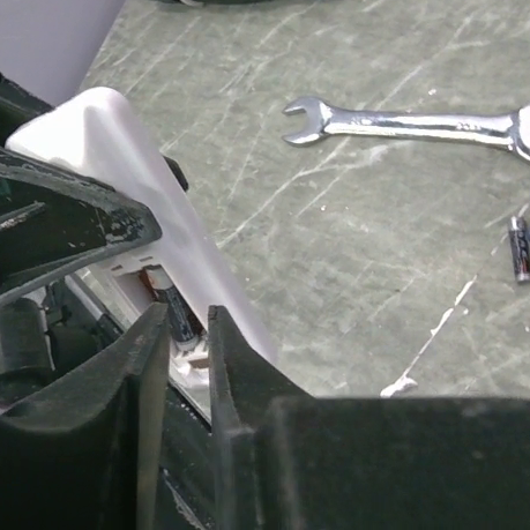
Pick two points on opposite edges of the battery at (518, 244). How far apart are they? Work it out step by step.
Physical span: about 4.3 cm
Endpoints: (515, 216), (524, 282)
Apparent span = sqrt((524 - 515)^2 + (282 - 216)^2) = 67 px
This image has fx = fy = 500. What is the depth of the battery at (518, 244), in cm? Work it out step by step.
Depth = focal length * physical span / apparent span = 500 * 4.3 / 67 = 32.1 cm
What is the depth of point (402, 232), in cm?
37.3
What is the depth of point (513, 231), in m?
0.324
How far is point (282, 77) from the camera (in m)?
0.461
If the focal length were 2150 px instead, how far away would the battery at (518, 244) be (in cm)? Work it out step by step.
Depth = focal length * physical span / apparent span = 2150 * 4.3 / 67 = 138.0 cm
